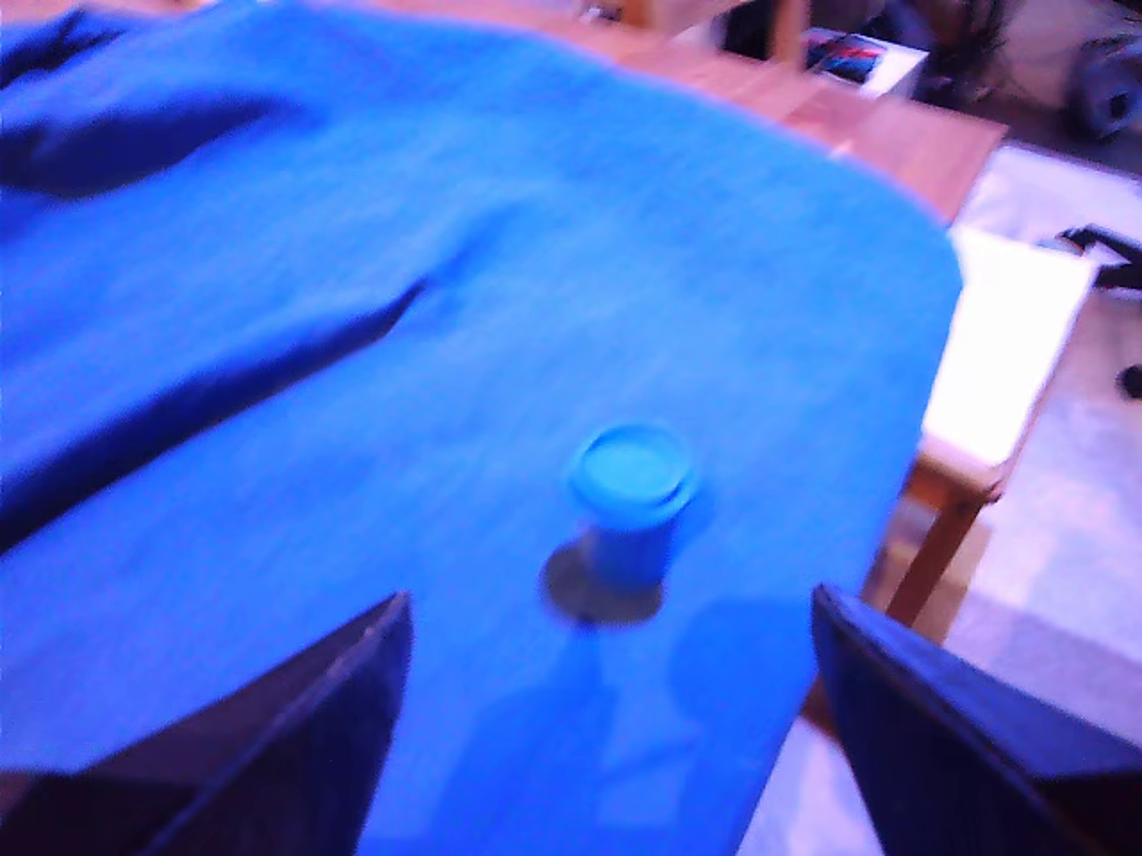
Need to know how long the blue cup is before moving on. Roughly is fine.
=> 49mm
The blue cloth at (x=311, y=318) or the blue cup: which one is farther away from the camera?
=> the blue cloth
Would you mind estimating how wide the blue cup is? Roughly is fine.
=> 30mm
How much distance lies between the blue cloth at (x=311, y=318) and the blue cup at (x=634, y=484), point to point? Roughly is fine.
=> 151mm
